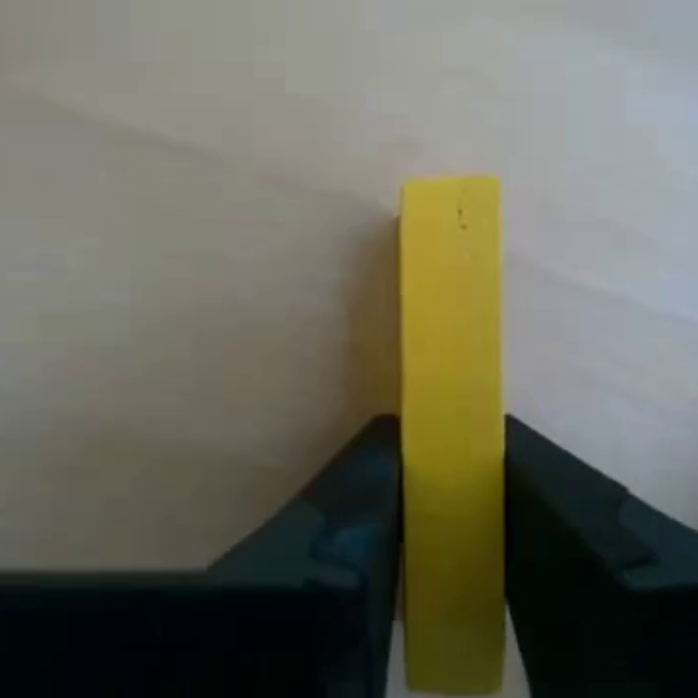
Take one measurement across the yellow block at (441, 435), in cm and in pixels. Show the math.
Physical span ≈ 1.4 cm
Edge pixels: (402, 436), (502, 434)
Apparent span = √((502 - 402)² + (436 - 434)²) = 100 px
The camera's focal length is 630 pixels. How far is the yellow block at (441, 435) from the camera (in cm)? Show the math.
Distance = focal length × physical span / apparent span = 630 × 1.4 / 100 = 8.8 cm
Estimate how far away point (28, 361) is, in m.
0.099
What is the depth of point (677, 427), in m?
0.121
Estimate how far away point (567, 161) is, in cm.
11.8
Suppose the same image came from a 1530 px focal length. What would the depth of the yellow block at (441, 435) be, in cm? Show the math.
Distance = focal length × physical span / apparent span = 1530 × 1.4 / 100 = 21.4 cm
